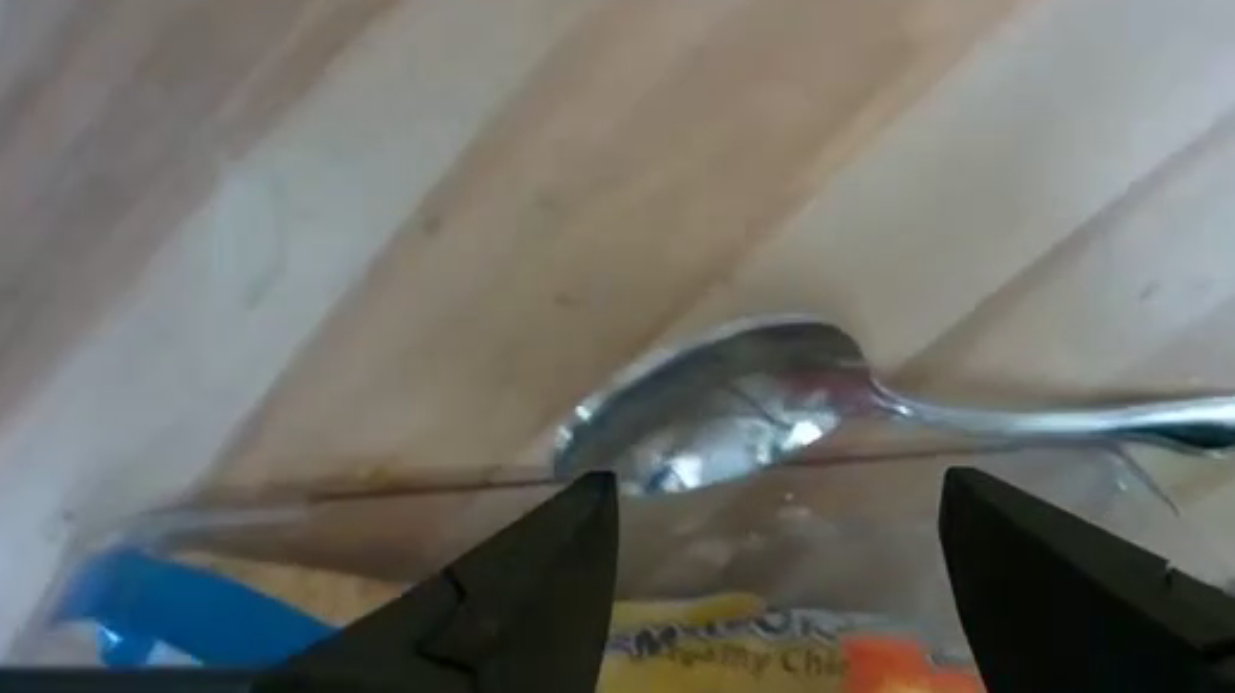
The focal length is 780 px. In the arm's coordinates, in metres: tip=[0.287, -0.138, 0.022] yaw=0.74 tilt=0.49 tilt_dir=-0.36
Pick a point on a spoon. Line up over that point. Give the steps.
Spoon: pixel (724, 402)
Spot straight below the gripper: (733, 360)
Offset right in the picture: about -0.002 m
Offset up in the picture: about -0.009 m
Picture right, in the arm's axes = (cos(yaw), sin(yaw)) = (cos(0.74), sin(0.74)) = (0.738, 0.674)
Picture up, in the arm's axes = (-sin(yaw), cos(yaw)) = (-0.674, 0.738)
Move = offset right * picture right + offset up * picture up = -0.002 * (0.738, 0.674) + (-0.009) * (-0.674, 0.738) = (0.005, -0.008) m
Goal = tip + move = (0.287, -0.138) + (0.005, -0.008) = (0.292, -0.146) m
Length of the move = sqrt(0.005^2 + (-0.008)^2) = 0.009 m
Lined up before the move (within 0.02 m)? 0.009 < 0.02, so yes
